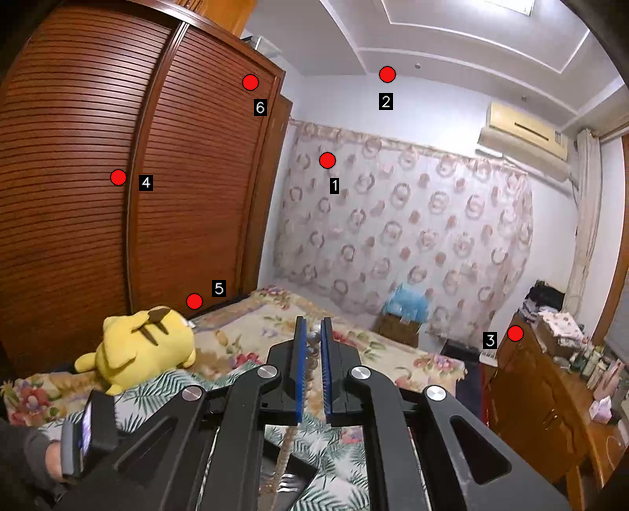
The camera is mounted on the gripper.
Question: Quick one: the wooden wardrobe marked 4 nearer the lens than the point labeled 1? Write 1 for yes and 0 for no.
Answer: 1

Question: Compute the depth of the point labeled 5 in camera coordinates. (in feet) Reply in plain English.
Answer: Approximately 3.8 ft.

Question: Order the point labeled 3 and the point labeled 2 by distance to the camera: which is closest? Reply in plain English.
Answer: The nearer one is the point labeled 3.

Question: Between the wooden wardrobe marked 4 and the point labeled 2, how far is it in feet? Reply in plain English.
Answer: Looks like 7.5 ft.

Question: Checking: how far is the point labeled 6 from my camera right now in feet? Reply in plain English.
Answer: Close to 3.1 ft.

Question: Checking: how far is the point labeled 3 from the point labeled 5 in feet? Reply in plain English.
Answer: Estimated: 7.6 ft.

